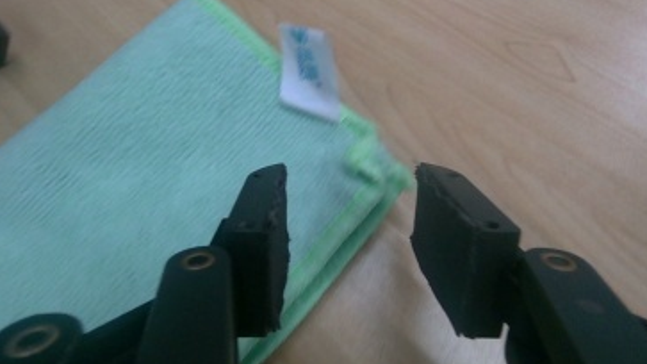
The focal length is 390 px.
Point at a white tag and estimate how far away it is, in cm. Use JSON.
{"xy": [309, 77], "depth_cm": 16.0}
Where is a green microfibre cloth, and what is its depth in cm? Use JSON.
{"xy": [106, 190], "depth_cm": 12.9}
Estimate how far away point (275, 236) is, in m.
0.08
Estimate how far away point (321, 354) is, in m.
0.12
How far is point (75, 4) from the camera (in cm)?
19.2
